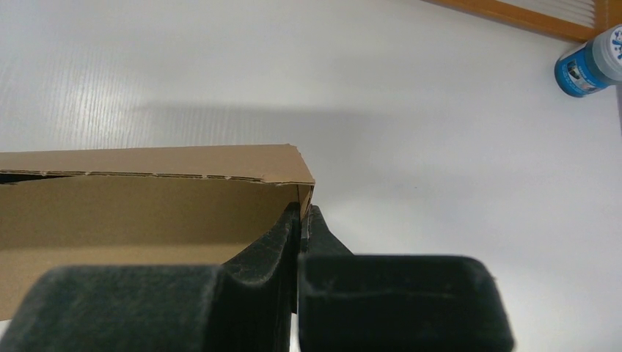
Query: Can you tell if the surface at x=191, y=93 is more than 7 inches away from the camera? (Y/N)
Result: Y.
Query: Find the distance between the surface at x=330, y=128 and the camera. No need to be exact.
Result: 14 inches.
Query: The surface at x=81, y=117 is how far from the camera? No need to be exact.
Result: 12 inches.
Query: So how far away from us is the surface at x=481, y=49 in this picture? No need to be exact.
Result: 17 inches.
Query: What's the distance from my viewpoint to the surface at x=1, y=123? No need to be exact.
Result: 12 inches.
